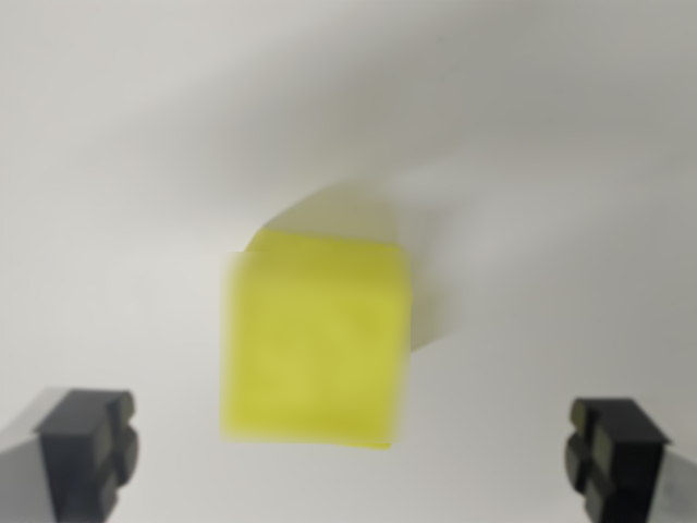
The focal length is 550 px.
Seen from the camera, point column 572, row 23 lies at a depth of 18.8 centimeters.
Relative to the camera, point column 241, row 478 sits at a depth of 23.8 centimeters.
The camera's distance to point column 80, row 303 comes out to 21.5 centimeters.
The z-distance from the camera to point column 540, row 92 is 19.4 centimeters.
For point column 362, row 278 versus point column 669, row 137, closer to the camera is point column 362, row 278.
As far as I can tell, point column 297, row 345 is 16.8 centimeters from the camera.
